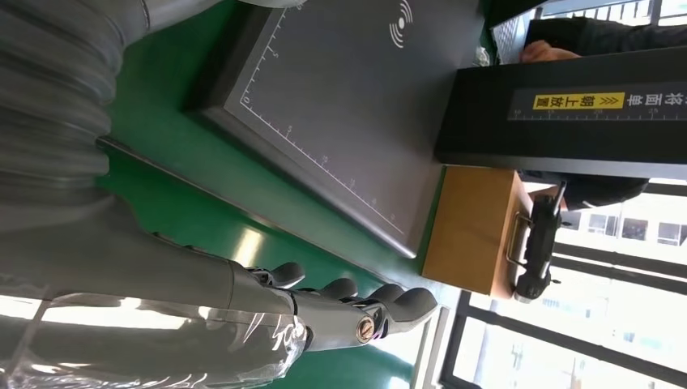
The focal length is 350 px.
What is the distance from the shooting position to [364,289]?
0.484 metres

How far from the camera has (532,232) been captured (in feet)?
1.972

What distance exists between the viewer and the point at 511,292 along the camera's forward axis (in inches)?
25.82

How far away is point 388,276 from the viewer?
1.704 ft
